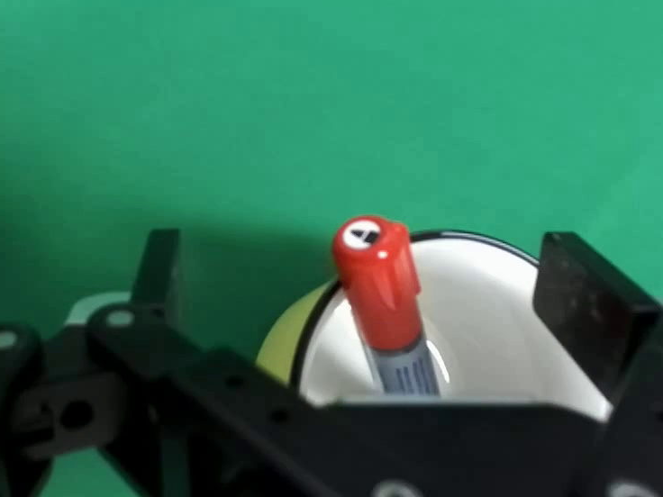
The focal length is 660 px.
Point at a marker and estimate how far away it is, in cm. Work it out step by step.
Position in the image: (369, 243)
Endpoints: (353, 315), (416, 302)
Size in pixels = sqrt((416 - 353)^2 + (315 - 302)^2) = 64 px
Physical size: about 1.6 cm
Distance = focal length * physical size / size in pixels = 660 * 1.6 / 64 = 16.5 cm
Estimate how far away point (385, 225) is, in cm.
16.0
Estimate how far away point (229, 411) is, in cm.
8.5
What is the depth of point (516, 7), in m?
0.32
